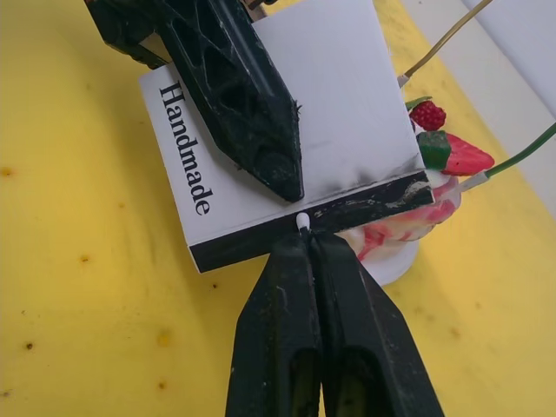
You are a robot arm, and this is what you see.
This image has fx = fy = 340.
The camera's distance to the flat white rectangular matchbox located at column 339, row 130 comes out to 11 cm.
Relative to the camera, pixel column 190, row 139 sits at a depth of 12 cm.
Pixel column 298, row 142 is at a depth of 11 cm.
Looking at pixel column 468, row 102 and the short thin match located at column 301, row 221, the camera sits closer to the short thin match located at column 301, row 221.
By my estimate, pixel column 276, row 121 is 10 cm from the camera.
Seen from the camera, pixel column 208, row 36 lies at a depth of 10 cm.
